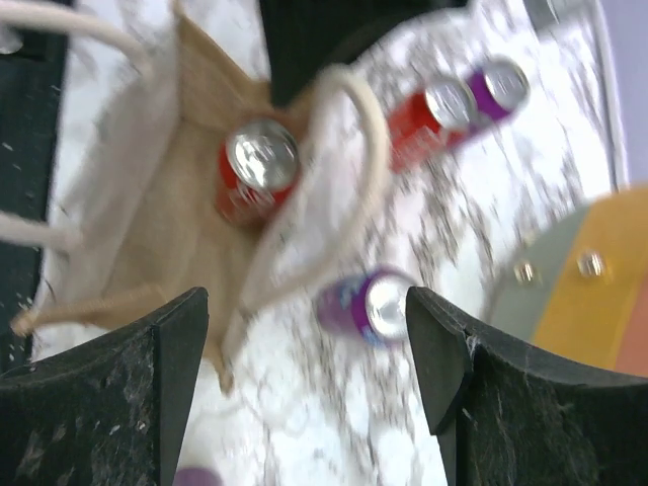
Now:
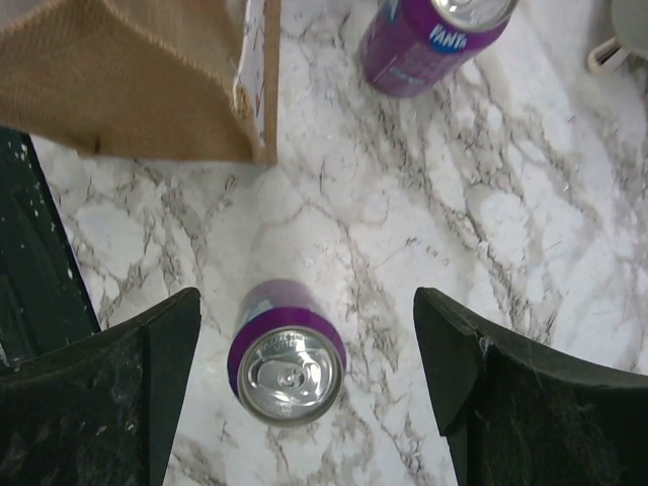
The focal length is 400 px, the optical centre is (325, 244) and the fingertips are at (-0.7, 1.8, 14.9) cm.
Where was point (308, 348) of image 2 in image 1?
out of view
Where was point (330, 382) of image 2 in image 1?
out of view
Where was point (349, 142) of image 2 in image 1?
[291, 360]
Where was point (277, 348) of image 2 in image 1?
out of view
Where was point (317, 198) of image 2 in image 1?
[252, 400]
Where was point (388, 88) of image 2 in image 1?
[331, 330]
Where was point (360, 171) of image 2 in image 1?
[293, 386]
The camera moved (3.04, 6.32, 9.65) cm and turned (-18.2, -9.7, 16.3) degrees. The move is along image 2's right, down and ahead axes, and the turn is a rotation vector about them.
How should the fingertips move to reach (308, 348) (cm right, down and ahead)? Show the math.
Same point in image 1: out of view, so can't triangulate
Depth: about 19.9 cm
Right of the camera = (x - centre x) * depth / focal length = (308 - 325) * 19.9 / 400 = -0.8 cm
Down from the camera = (y - centre y) * depth / focal length = (348 - 244) * 19.9 / 400 = 5.2 cm
From the fingertips = (right, down, depth) - fingertips = (-0.8, 5.2, 19.9) - (-0.7, 1.8, 14.9) = (-0.1, 3.4, 5.0) cm
Between the fingers? no
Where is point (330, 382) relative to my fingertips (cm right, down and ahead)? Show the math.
Same point in image 1: out of view, so can't triangulate
Depth: about 20.5 cm
Right of the camera = (x - centre x) * depth / focal length = (330 - 325) * 20.5 / 400 = 0.3 cm
Down from the camera = (y - centre y) * depth / focal length = (382 - 244) * 20.5 / 400 = 7.1 cm
From the fingertips = (right, down, depth) - fingertips = (0.3, 7.1, 20.5) - (-0.7, 1.8, 14.9) = (1.0, 5.3, 5.6) cm
Between the fingers? no
